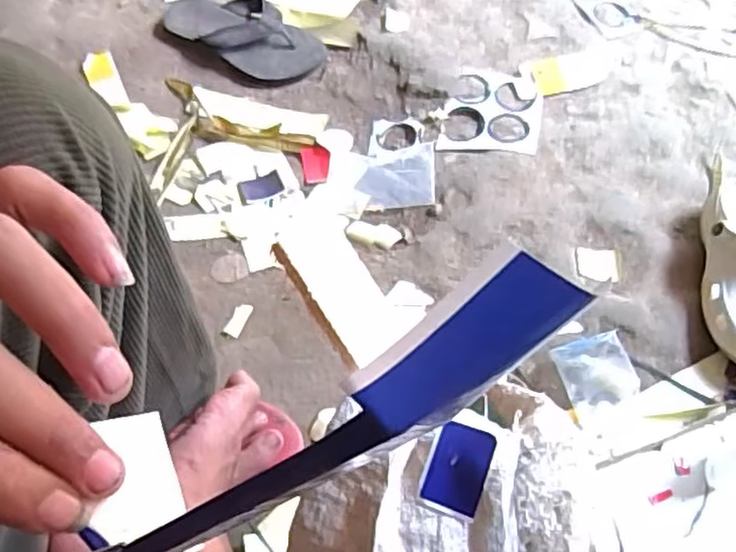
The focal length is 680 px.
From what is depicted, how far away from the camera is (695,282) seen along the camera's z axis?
29.69 inches

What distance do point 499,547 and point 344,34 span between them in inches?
32.75

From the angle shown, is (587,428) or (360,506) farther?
(587,428)

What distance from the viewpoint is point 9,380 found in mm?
175

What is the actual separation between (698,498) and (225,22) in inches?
35.71

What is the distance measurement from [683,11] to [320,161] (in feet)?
1.94

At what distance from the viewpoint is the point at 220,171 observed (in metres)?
0.95

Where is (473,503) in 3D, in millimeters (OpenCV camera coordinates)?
(68, 147, 425)

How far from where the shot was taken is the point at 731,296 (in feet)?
2.31

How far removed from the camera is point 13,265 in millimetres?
182

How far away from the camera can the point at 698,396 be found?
690 millimetres

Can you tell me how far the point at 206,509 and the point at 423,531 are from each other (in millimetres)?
293

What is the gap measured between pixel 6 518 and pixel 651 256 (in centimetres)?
74.0

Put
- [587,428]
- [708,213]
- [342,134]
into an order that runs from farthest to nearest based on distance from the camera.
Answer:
[342,134] → [708,213] → [587,428]

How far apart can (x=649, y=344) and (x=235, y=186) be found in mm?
566

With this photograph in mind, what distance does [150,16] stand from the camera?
1105 millimetres

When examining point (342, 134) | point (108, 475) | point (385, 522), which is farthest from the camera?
point (342, 134)

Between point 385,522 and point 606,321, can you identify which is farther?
point 606,321

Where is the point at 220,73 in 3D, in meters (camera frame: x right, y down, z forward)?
(-0.219, -0.299, 1.042)

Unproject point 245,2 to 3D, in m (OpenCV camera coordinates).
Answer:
(-0.184, -0.413, 1.065)

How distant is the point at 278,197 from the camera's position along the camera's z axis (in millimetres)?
922

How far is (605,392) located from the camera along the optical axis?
693 millimetres

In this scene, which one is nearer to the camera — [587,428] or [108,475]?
[108,475]
